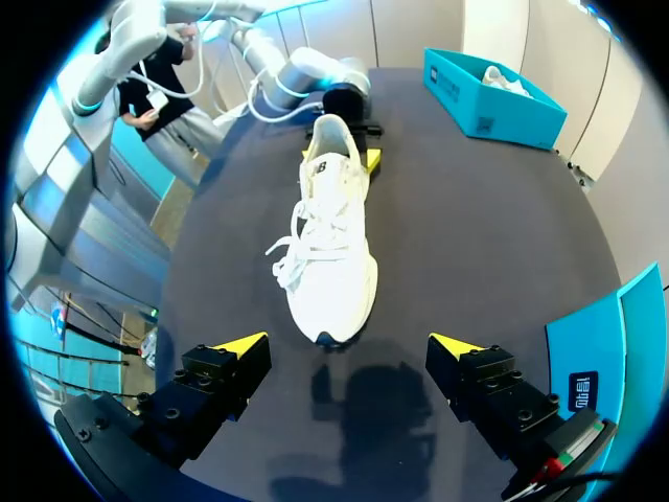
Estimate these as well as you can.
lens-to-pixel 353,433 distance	20 cm
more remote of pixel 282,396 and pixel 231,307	pixel 231,307
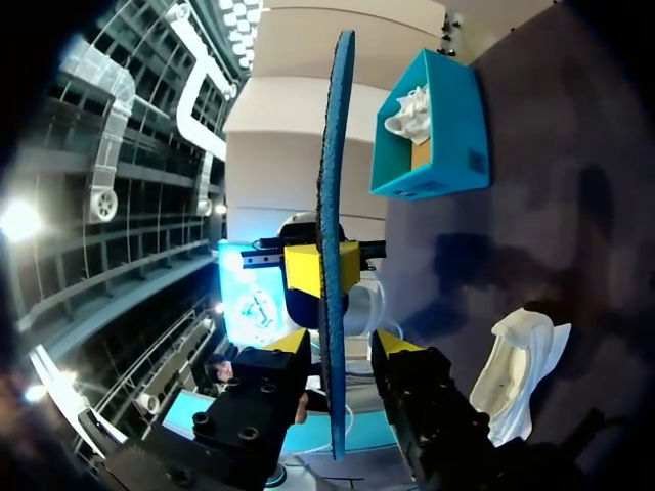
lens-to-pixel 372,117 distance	155 cm
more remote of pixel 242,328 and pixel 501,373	pixel 242,328
